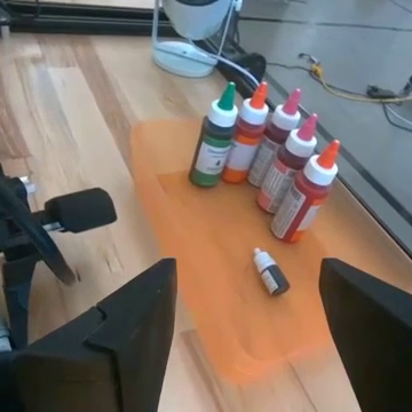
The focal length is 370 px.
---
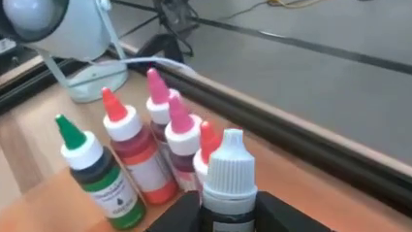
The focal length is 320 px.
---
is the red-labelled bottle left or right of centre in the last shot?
left
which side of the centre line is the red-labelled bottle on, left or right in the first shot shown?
right
